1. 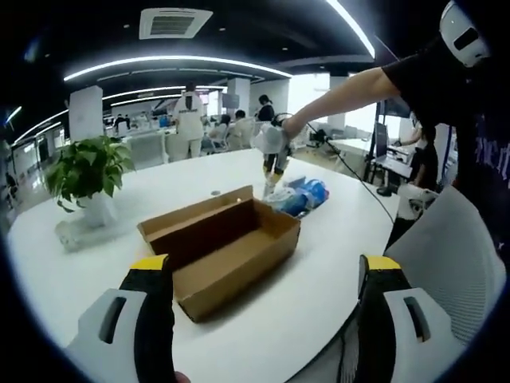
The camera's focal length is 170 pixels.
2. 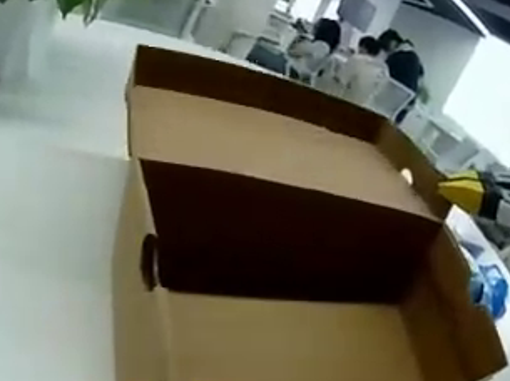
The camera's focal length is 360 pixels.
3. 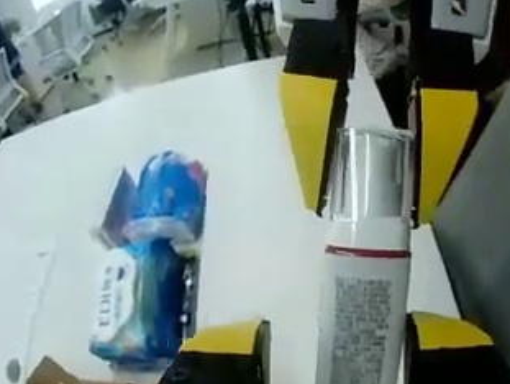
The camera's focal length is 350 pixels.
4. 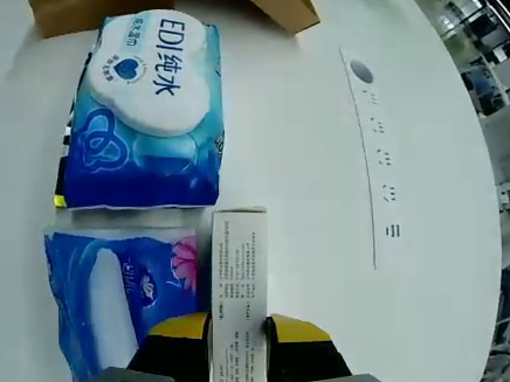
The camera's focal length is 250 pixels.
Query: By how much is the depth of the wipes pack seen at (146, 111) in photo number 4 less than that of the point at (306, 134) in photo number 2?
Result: 0.228 metres
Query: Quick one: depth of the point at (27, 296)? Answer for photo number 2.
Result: 0.178 metres
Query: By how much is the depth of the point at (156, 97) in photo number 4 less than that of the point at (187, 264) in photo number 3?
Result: 0.310 metres
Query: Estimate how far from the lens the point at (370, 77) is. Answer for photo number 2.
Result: 3.005 metres
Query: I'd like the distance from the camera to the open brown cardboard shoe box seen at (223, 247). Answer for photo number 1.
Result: 0.386 metres
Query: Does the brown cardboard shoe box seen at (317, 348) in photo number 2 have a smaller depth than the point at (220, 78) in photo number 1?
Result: yes
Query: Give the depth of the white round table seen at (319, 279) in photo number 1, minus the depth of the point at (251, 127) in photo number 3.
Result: -0.277 metres
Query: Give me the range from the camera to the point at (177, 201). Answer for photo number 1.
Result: 0.575 metres
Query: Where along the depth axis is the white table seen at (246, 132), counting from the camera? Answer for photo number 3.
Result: 0.580 metres
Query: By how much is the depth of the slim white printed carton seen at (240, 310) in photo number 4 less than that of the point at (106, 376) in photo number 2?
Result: 0.057 metres
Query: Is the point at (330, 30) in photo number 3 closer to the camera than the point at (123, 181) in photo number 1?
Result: yes
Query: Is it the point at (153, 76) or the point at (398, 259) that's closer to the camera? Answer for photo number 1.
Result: the point at (398, 259)
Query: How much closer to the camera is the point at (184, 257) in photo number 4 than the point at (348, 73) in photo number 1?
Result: 3.895 metres
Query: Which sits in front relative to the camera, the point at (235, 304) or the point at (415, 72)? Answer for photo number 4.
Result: the point at (235, 304)
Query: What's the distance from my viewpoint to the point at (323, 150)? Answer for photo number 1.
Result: 4.570 metres
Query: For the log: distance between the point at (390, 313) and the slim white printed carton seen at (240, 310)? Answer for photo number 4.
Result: 0.210 metres
